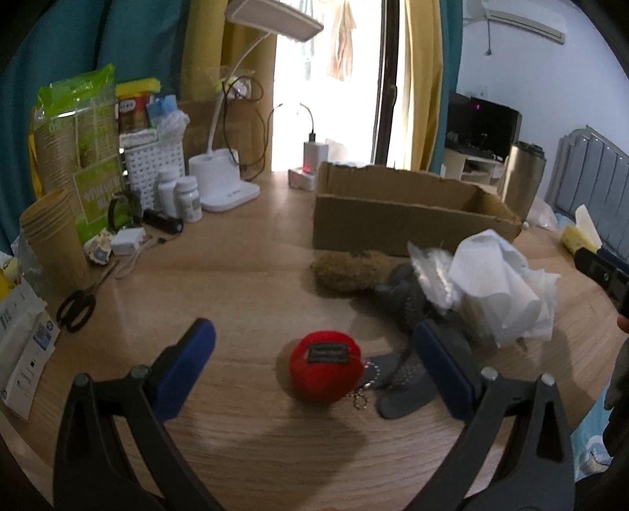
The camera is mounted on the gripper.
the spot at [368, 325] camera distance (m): 0.187
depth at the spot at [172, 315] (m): 0.180
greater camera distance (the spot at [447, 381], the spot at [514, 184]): spot at [514, 184]
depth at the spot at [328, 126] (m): 1.553
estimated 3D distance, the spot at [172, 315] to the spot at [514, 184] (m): 0.573
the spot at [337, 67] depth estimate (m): 1.290
